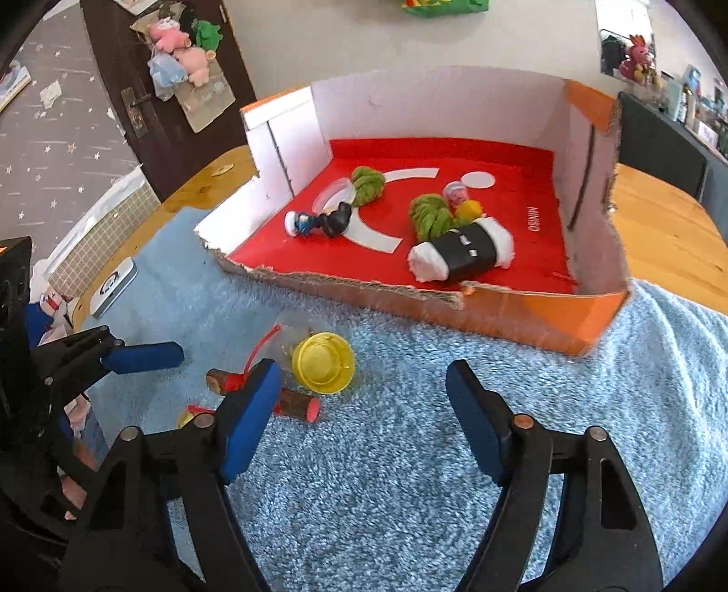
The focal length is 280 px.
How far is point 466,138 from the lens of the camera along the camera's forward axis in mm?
243

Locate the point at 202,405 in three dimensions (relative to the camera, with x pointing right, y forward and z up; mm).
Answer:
(-101, 147, -73)

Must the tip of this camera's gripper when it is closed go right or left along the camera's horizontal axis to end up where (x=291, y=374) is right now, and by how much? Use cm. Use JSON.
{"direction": "left", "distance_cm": 4.0}

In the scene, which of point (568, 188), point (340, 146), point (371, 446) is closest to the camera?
point (371, 446)

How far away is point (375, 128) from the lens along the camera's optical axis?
10.94 inches

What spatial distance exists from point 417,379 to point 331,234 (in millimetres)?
127

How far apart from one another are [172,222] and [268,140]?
236 mm

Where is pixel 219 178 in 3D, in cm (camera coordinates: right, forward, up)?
(-26.2, 43.9, 20.5)

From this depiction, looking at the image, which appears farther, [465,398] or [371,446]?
[371,446]

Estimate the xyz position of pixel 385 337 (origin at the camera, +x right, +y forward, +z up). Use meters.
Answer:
(0.013, 0.153, -0.026)

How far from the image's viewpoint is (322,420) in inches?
5.12

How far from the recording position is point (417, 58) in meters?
0.88

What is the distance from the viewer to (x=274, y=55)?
1.05 meters

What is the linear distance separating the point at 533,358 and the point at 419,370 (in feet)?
0.20

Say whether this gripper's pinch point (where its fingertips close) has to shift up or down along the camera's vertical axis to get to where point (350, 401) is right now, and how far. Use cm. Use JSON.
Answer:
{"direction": "down", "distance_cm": 2.0}

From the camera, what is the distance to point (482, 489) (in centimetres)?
9.1

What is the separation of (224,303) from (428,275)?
0.507ft

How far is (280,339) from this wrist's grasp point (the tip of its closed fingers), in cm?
6.4

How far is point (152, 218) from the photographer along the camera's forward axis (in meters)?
0.43

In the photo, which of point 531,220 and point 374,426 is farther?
point 531,220

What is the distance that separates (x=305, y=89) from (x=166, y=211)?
1.185ft

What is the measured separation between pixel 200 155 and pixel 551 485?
5.159 feet

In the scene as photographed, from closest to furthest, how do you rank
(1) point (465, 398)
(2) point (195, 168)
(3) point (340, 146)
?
(1) point (465, 398) → (3) point (340, 146) → (2) point (195, 168)

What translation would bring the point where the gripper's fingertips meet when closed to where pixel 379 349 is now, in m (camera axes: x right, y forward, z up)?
(0.008, 0.020, 0.005)

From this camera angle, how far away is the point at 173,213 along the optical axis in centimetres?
39.9

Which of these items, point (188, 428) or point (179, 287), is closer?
point (188, 428)

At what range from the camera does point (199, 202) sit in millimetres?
385
